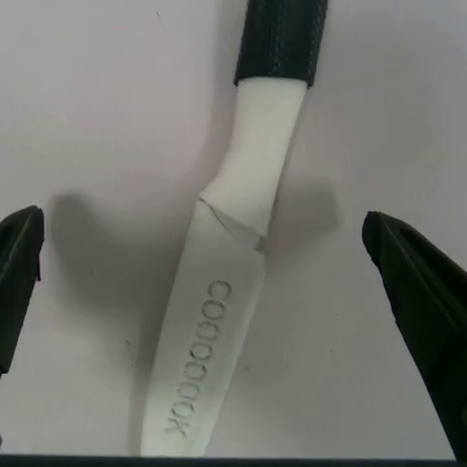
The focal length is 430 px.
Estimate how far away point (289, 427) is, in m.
0.171
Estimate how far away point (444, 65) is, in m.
0.130
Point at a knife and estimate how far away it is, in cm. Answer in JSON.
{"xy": [238, 270], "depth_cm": 14.9}
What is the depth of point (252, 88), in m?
0.141
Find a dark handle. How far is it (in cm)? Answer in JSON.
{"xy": [284, 21], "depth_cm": 13.2}
